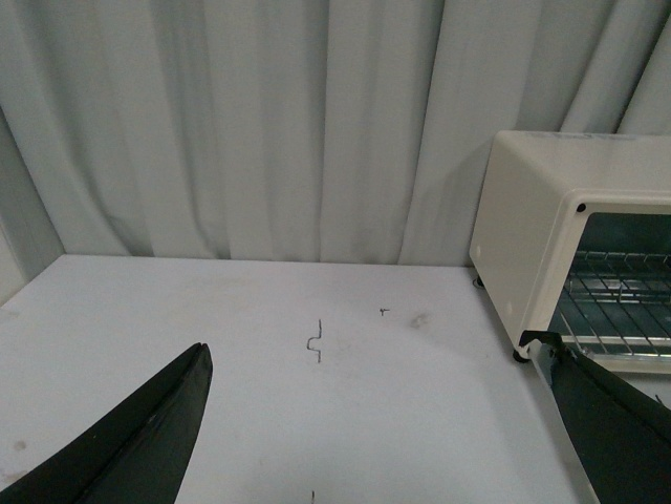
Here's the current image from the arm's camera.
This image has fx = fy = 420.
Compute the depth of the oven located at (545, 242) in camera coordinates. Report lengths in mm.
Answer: 371 millimeters
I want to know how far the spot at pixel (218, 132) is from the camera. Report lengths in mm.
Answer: 505 millimeters
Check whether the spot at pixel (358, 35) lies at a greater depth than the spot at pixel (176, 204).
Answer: no
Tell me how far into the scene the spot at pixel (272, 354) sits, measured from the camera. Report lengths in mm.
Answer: 462 millimeters
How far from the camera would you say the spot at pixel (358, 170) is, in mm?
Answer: 529 millimeters
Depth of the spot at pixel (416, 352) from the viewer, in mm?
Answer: 469 millimeters
